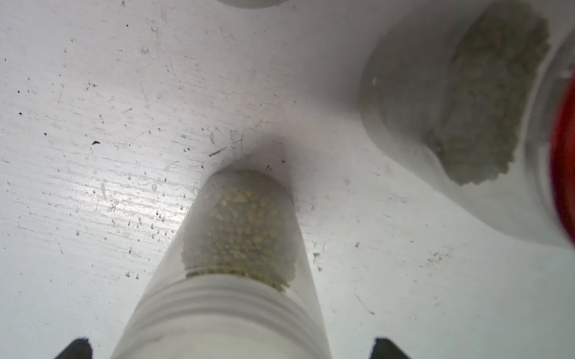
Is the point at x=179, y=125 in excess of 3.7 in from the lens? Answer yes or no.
Yes.
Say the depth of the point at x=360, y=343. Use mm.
Its depth is about 232 mm.
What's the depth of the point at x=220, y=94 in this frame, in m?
0.178 m, roughly.
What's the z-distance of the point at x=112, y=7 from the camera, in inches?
Estimated at 6.3 in.
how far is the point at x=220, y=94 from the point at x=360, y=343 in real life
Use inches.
roughly 7.1 in
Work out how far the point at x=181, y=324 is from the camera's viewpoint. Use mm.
Somewhere near 73 mm.
